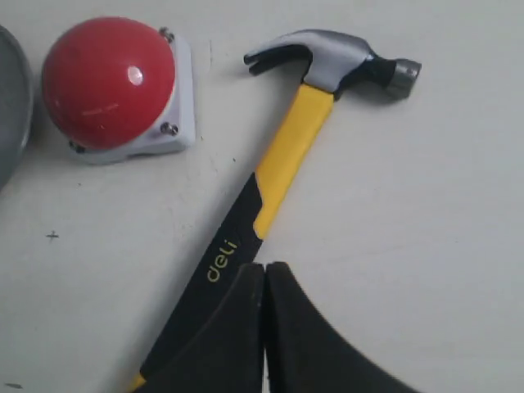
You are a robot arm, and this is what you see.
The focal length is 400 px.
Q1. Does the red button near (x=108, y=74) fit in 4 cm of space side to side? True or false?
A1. false

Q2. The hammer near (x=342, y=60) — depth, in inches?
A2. Approximately 9.9 in.

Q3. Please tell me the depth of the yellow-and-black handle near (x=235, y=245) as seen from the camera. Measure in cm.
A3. I'd estimate 24.5 cm.

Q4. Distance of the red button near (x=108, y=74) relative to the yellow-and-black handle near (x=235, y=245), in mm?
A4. 126 mm or so.

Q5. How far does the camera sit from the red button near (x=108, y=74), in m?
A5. Maybe 0.237 m.

